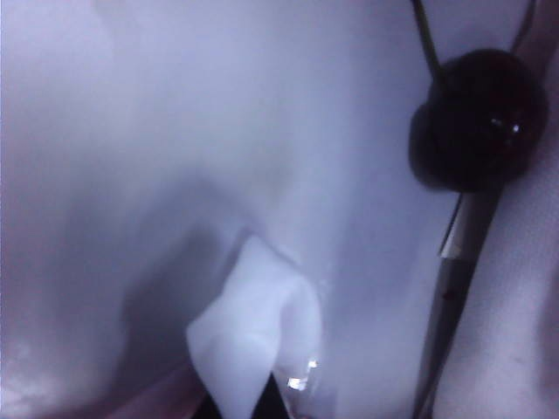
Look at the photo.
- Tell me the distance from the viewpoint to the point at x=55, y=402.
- 3.7 inches
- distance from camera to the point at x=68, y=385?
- 3.7 inches
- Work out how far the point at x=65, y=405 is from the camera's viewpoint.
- 3.8 inches
